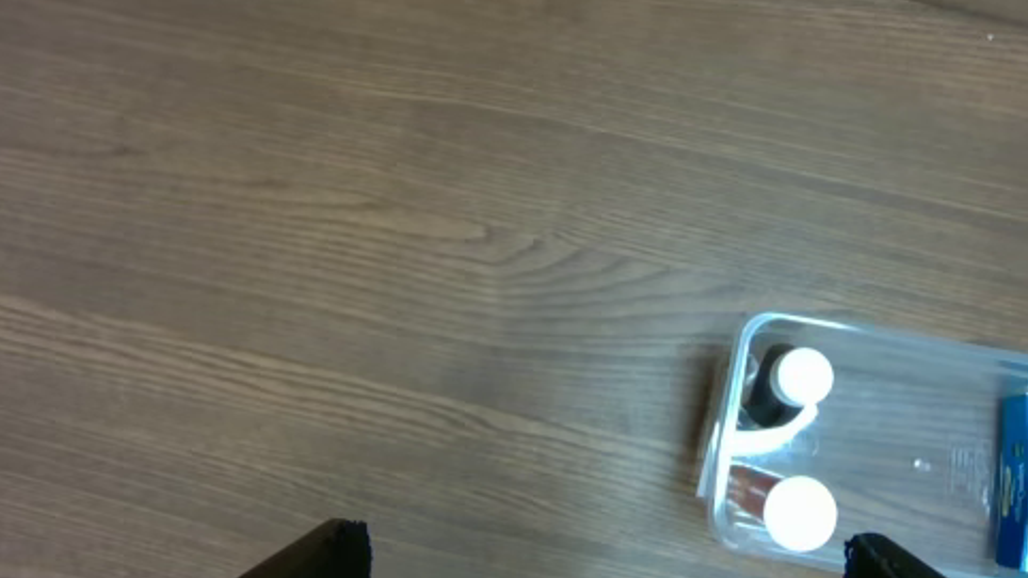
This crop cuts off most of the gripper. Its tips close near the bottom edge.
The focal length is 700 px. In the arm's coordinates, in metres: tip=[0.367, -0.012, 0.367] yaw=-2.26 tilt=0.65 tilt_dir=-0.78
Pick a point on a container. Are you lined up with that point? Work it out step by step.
Container: pixel (892, 440)
Spot straight below the gripper: (564, 470)
Offset right in the image ≈ 0.227 m
Offset up in the image ≈ 0.021 m
Image right, in the arm's axes = (cos(yaw), sin(yaw)) = (cos(-2.26), sin(-2.26)) = (-0.636, -0.772)
Image up, in the arm's axes = (-sin(yaw), cos(yaw)) = (0.772, -0.636)
Move = offset right × image right + offset up × image up = 0.227 × (-0.636, -0.772) + 0.021 × (0.772, -0.636) = (-0.128, -0.189) m
Target = tip + move = (0.367, -0.012) + (-0.128, -0.189) = (0.239, -0.201) m
Distance to move = √((-0.128)² + (-0.189)²) = 0.228 m
Lined up (within 0.02 m)? 0.228 ≥ 0.02, so no
